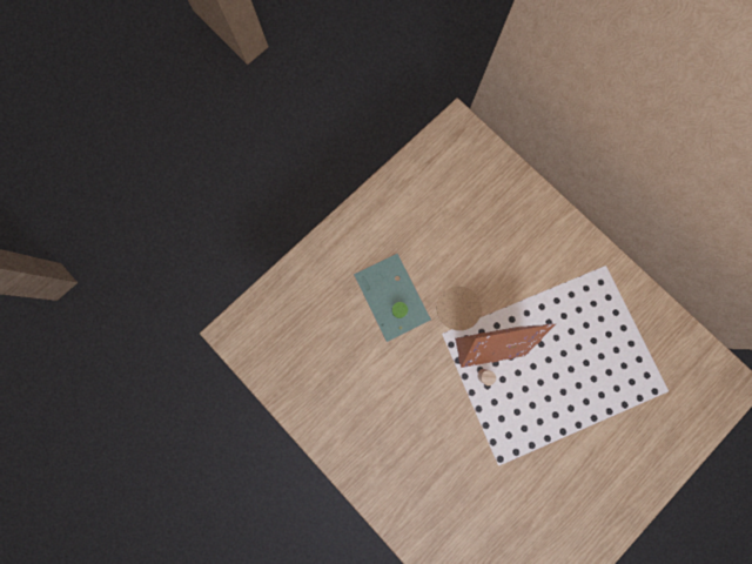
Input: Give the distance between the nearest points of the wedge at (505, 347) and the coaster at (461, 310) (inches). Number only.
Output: 0.5
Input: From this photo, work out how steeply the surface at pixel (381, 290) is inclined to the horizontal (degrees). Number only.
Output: 1
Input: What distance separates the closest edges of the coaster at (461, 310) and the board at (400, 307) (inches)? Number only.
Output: 0.7
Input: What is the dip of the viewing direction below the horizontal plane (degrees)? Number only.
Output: 82
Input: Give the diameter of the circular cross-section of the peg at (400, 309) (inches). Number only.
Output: 1.4
